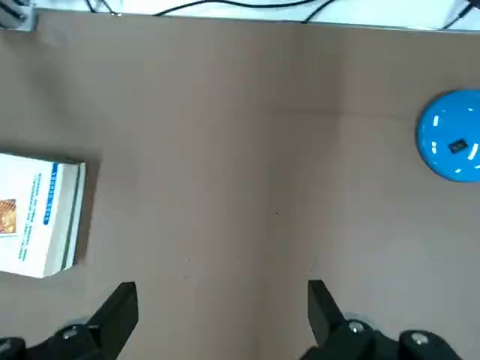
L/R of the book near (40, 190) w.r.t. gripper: left
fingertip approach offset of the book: 26.6 centimetres
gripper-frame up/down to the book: up 1.0 centimetres
